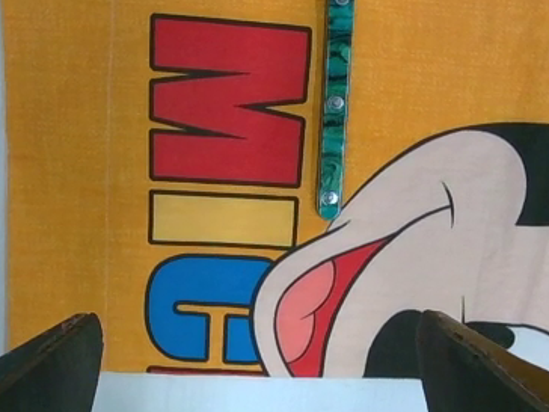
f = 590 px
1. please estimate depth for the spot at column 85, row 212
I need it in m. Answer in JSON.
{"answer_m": 0.282}
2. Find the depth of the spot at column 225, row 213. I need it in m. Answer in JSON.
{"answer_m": 0.293}
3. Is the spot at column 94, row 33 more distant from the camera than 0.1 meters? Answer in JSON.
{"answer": true}
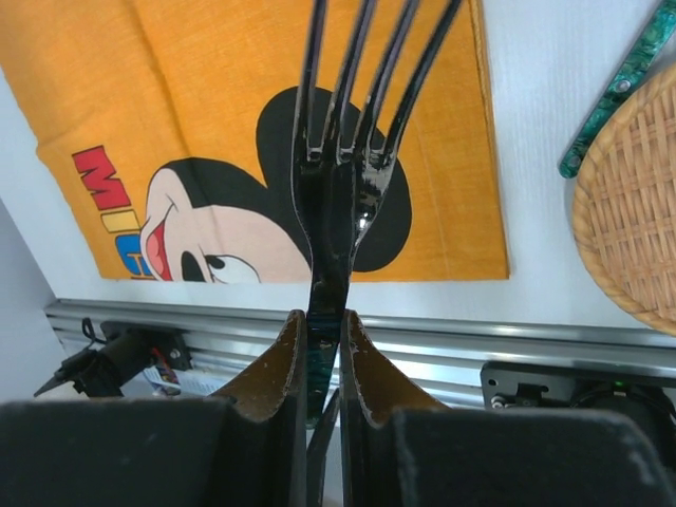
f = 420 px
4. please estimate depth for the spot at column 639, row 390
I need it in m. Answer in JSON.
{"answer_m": 0.284}
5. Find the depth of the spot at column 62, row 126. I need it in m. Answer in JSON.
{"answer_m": 0.496}
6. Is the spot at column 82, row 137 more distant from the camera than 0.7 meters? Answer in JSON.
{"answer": false}
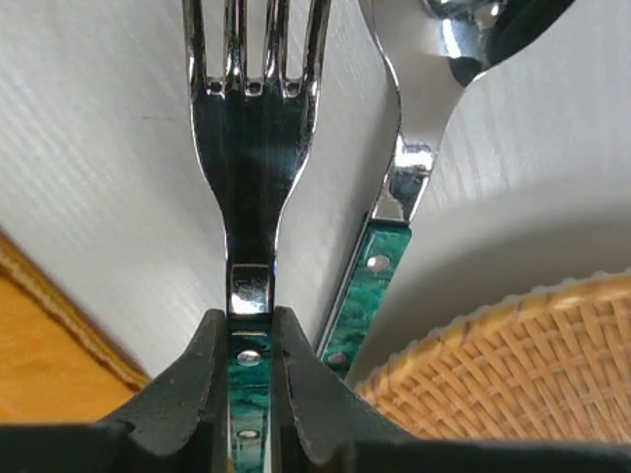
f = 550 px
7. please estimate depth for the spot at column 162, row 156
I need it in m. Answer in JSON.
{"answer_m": 0.136}
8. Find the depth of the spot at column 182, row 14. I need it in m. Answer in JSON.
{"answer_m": 0.114}
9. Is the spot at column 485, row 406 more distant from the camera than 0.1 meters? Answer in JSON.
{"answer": true}
